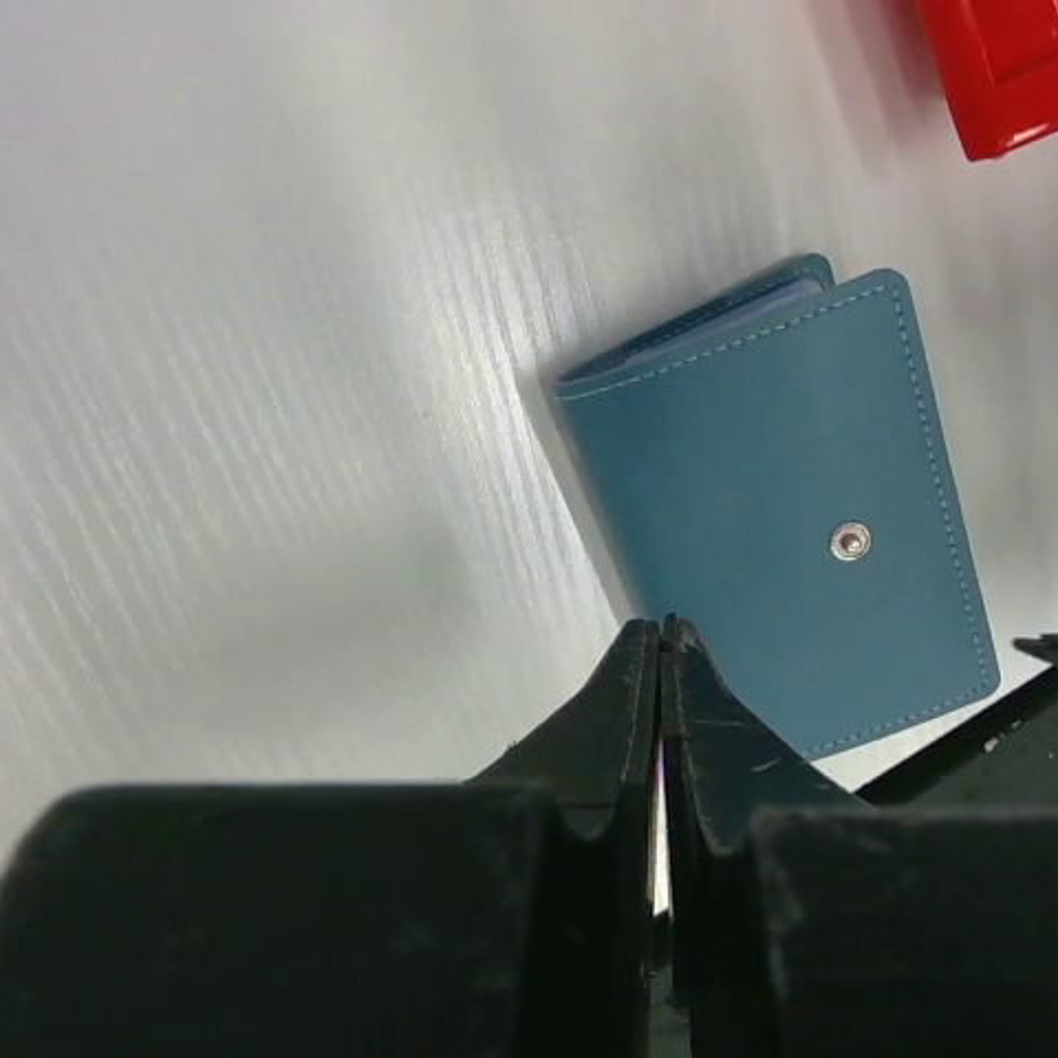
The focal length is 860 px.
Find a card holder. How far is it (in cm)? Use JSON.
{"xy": [759, 439], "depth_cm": 17.6}
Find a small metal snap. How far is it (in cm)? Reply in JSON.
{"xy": [851, 541], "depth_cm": 18.5}
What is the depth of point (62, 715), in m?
0.152
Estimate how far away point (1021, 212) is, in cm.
24.7
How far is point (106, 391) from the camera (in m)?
0.146
